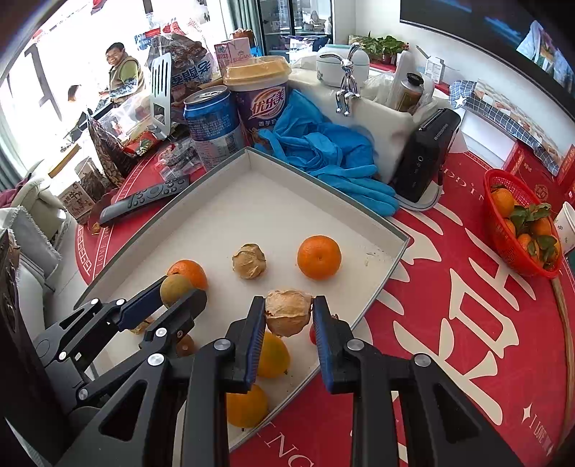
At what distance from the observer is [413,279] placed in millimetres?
182

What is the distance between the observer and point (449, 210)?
0.221 meters

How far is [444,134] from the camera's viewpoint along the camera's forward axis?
171 millimetres

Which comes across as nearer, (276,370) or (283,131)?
(276,370)

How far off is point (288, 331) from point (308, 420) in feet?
0.300

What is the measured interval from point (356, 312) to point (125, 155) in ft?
1.572

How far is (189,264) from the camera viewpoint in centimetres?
17.0

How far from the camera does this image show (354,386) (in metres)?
0.064

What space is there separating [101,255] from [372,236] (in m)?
0.342

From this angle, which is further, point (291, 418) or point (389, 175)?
point (389, 175)

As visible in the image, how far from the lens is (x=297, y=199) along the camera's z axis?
236mm

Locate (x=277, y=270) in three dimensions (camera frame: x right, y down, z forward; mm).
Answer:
(-10, 22, 194)

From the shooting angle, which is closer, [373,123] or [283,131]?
[373,123]

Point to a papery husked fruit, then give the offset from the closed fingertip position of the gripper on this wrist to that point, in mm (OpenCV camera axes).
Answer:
(288,311), offset (-2, -4, -25)

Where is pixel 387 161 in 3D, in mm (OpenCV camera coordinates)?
(106, -91, 211)

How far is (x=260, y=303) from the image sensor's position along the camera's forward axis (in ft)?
0.354

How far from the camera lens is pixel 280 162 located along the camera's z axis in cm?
22.3

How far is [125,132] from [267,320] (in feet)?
1.625
